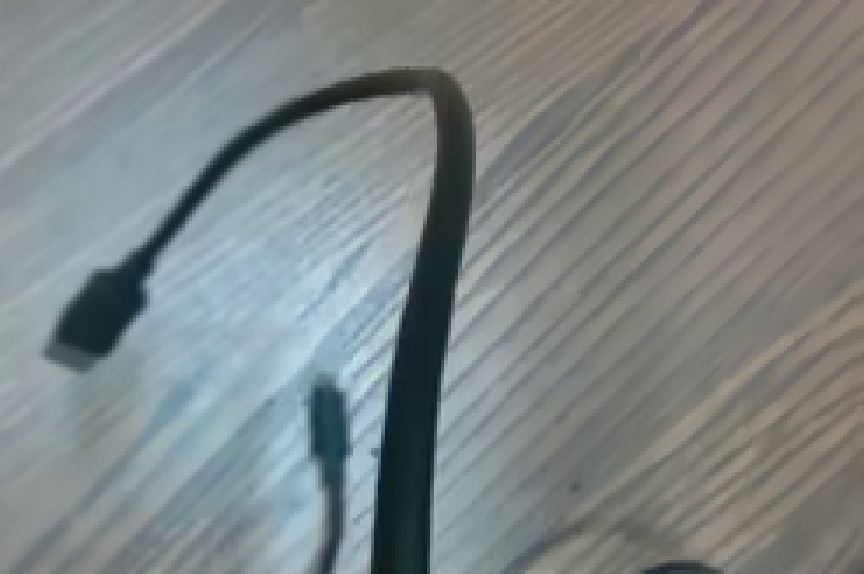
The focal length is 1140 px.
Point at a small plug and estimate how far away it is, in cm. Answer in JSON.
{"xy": [103, 313], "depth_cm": 38.5}
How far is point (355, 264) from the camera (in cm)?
40.2
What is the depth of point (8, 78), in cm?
39.2
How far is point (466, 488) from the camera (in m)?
0.396
